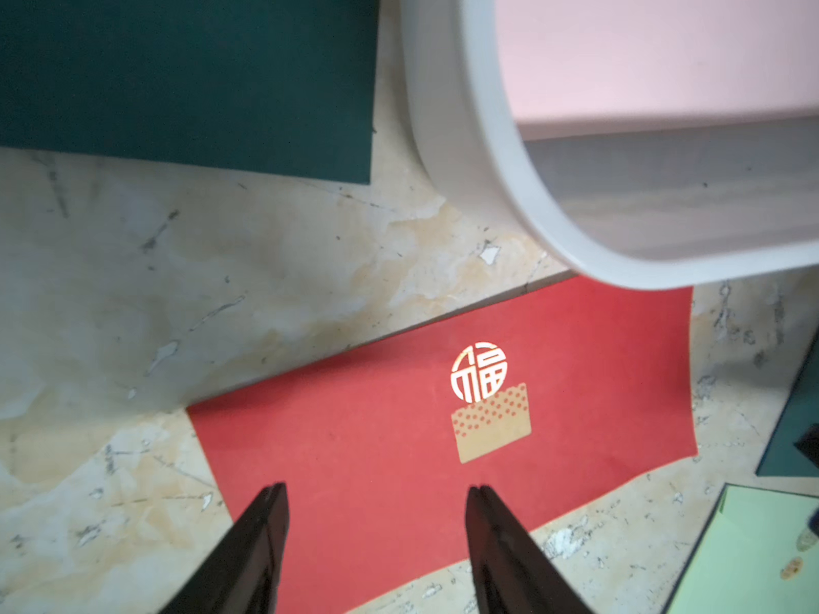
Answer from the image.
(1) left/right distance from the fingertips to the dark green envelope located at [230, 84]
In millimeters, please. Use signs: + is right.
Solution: -46
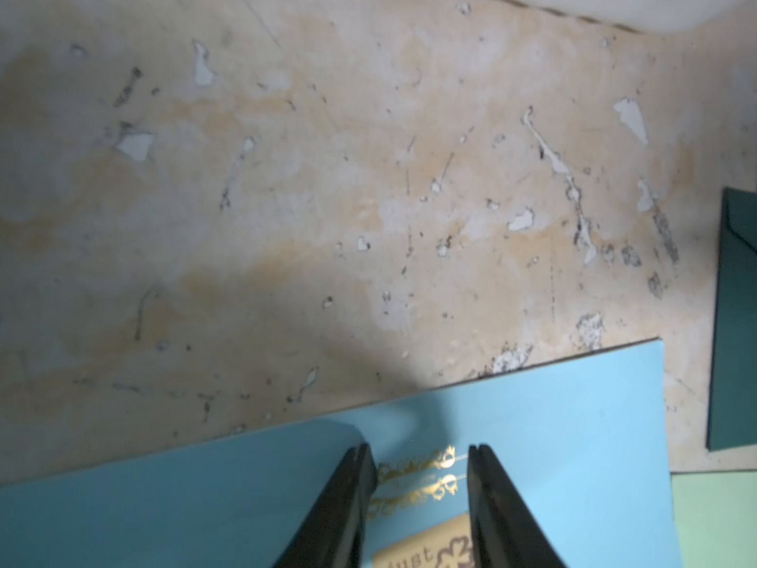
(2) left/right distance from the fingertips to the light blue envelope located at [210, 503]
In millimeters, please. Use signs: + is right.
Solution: -52
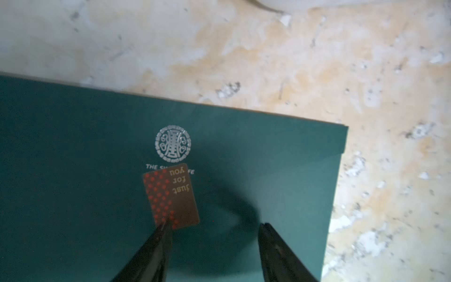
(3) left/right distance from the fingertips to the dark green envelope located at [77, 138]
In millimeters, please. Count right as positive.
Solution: -77
